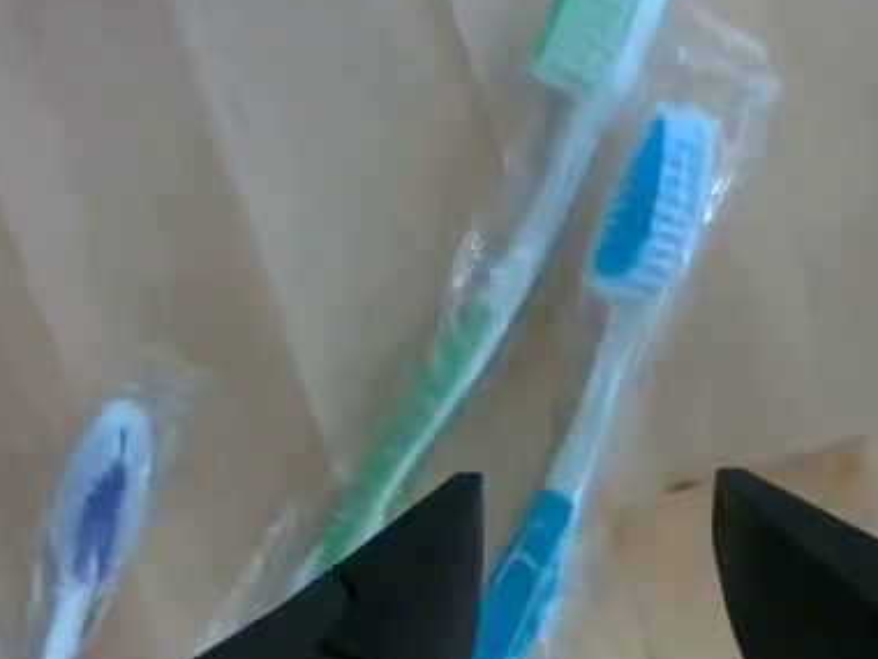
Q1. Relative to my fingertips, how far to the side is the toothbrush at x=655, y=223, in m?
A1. 0.007 m to the right

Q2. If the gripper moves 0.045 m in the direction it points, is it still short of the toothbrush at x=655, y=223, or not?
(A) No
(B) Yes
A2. (A)

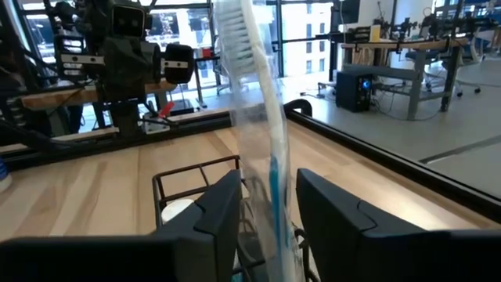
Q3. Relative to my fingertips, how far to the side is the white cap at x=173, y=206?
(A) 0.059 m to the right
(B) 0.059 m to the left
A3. (B)

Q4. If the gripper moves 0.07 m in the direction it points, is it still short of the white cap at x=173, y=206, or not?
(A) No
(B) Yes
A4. (A)

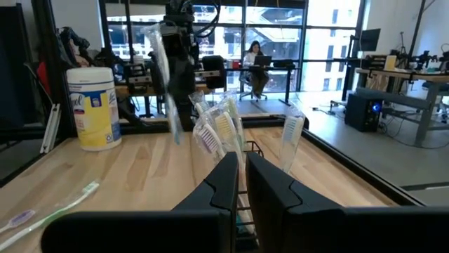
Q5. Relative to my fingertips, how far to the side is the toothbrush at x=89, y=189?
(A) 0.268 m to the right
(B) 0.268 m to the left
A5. (B)

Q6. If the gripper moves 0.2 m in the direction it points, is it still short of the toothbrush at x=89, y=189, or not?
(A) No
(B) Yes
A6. (B)

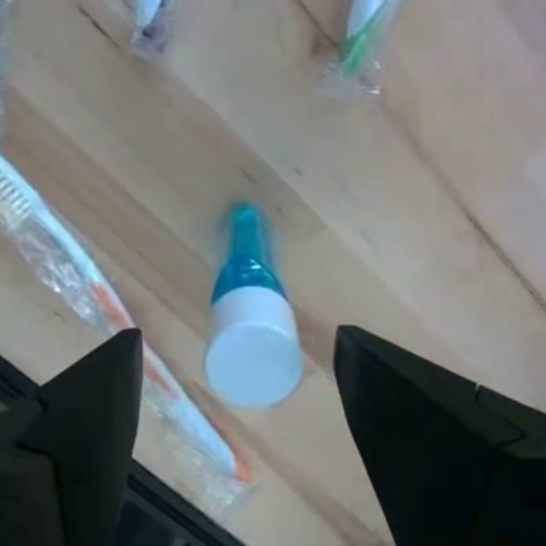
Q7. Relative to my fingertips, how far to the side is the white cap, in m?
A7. 0.001 m to the right

